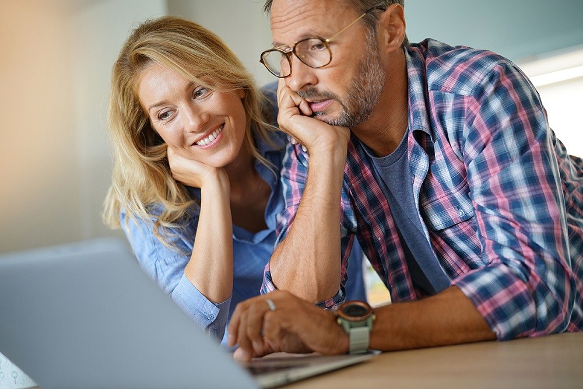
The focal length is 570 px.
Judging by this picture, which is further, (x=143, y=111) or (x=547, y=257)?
(x=143, y=111)

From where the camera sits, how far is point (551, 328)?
3.13ft

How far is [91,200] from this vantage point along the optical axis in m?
2.82

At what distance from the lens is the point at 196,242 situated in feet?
5.57

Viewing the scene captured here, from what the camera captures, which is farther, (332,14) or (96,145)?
(96,145)

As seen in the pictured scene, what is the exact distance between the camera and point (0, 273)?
61 cm

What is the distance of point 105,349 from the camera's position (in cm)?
63

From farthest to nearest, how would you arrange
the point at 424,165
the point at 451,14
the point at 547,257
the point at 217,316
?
the point at 451,14
the point at 217,316
the point at 424,165
the point at 547,257

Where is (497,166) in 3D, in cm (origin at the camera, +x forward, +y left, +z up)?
(112, -40, 5)

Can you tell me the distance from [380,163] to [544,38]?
1124mm

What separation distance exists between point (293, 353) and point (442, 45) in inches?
37.4

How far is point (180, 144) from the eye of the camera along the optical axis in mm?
1743

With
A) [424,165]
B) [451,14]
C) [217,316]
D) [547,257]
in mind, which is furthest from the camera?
[451,14]

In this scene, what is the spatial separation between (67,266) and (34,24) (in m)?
2.45

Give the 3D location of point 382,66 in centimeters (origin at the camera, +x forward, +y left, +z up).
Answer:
(146, -23, 32)

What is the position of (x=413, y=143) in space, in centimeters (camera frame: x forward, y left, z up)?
(139, -29, 12)

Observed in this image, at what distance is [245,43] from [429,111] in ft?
6.75

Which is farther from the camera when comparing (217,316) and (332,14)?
(217,316)

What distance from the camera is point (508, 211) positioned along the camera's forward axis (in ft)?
3.52

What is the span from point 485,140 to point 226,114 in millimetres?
815

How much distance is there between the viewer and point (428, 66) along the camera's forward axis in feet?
4.64

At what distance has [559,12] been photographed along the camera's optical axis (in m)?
2.16

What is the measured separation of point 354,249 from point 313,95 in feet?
2.52
